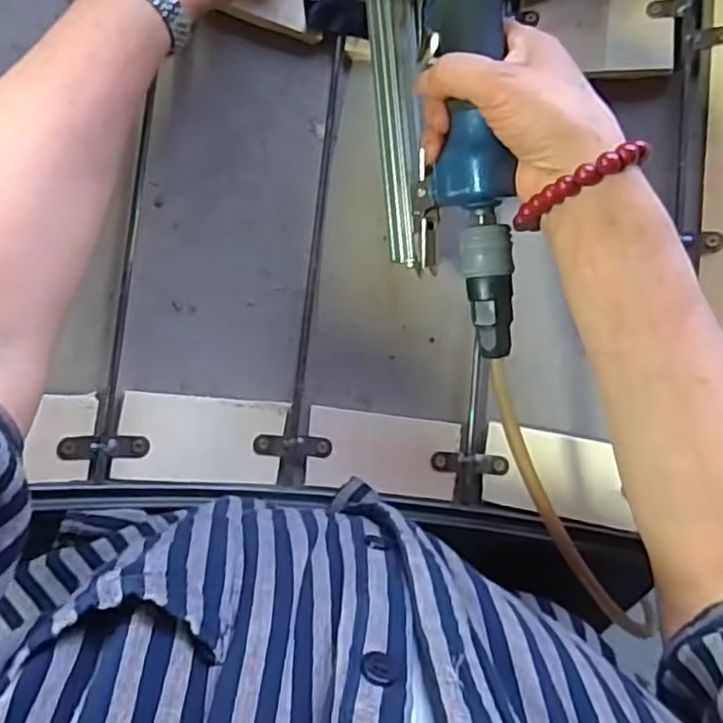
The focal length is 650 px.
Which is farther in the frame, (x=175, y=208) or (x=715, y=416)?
(x=175, y=208)

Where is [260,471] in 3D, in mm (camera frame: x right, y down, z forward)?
(-63, 66, 415)

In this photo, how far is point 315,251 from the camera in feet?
1.385

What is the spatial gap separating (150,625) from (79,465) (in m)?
0.199

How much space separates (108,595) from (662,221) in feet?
0.849

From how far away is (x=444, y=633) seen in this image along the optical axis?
0.224 meters

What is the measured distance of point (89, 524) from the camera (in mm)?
354

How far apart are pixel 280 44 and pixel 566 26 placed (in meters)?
0.191

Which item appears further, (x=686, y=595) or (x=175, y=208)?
(x=175, y=208)

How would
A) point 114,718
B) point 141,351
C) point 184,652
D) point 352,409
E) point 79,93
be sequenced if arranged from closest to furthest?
point 114,718
point 184,652
point 79,93
point 141,351
point 352,409

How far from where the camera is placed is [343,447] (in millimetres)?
427

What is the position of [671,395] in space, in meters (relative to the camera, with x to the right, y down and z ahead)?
(0.140, 0.014, 0.297)

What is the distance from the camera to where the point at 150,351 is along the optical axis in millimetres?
394

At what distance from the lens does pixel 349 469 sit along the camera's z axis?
425 mm

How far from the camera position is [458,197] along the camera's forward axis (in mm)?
327

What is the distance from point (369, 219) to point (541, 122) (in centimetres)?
16.5

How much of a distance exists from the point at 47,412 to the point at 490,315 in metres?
0.241

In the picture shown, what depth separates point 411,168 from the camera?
384 mm

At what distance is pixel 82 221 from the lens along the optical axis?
0.906 feet

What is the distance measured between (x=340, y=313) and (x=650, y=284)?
20.2cm

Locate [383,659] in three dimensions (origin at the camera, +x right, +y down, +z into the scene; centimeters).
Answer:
(0.7, 8.7, 20.6)

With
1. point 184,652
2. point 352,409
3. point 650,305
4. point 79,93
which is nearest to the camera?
point 184,652

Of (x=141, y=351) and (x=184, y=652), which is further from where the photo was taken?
(x=141, y=351)
